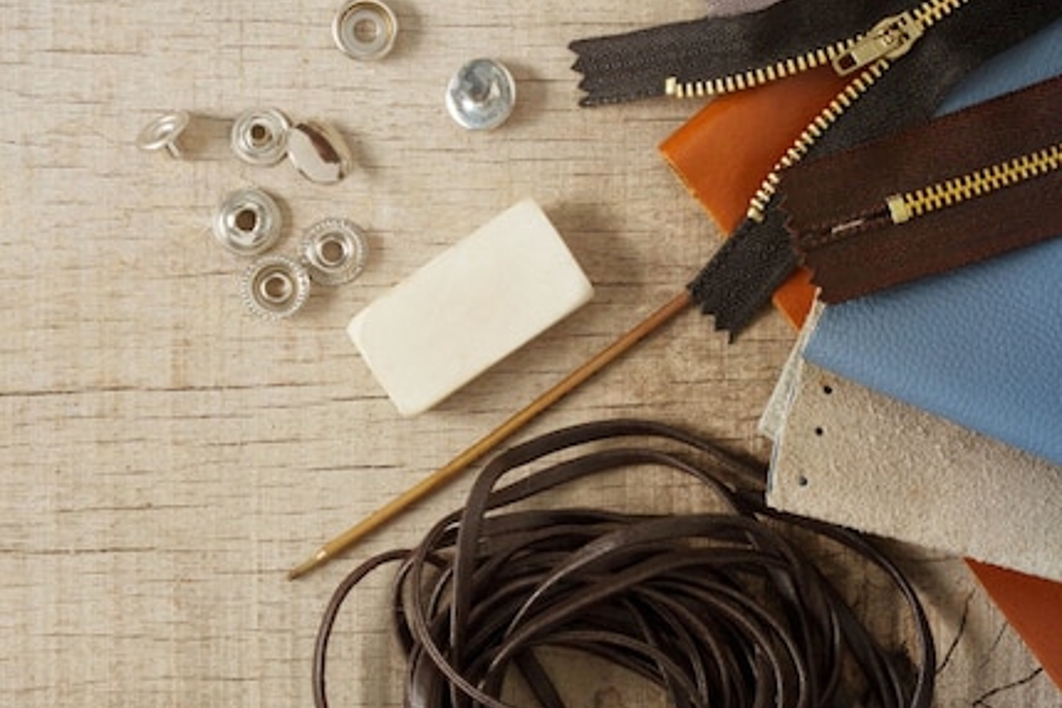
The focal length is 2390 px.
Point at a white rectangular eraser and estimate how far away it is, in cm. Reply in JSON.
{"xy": [469, 308], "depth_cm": 49.1}
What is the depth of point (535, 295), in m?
0.490
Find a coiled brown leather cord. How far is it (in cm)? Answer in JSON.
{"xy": [706, 669], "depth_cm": 48.5}
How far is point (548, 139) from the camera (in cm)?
50.1
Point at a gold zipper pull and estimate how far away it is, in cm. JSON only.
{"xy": [880, 43], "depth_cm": 47.8}
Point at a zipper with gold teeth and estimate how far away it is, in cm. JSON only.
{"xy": [743, 45], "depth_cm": 48.5}
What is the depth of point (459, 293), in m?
0.491
